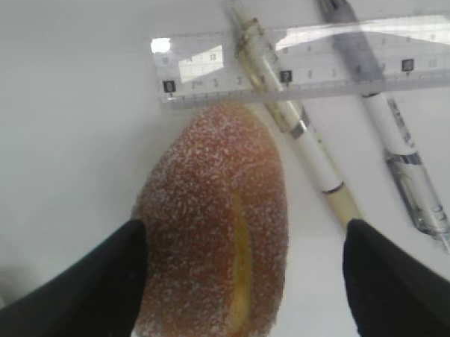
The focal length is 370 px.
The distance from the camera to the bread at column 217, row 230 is 0.11m.
